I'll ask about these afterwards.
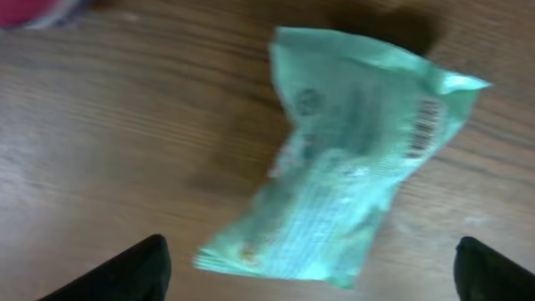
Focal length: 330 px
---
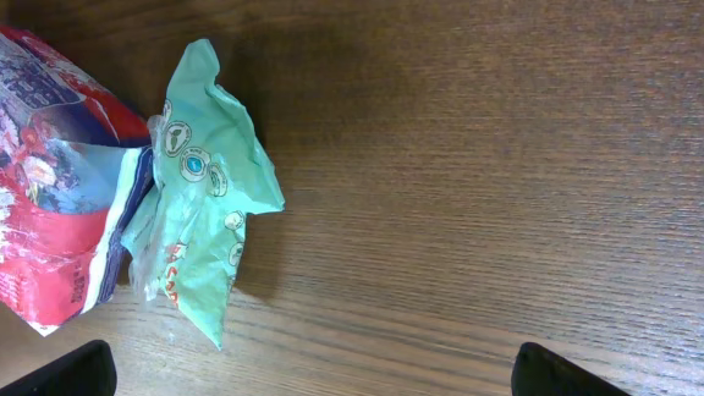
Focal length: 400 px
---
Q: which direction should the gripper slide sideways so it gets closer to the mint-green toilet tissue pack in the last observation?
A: Left
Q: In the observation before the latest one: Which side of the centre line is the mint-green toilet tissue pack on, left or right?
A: Right
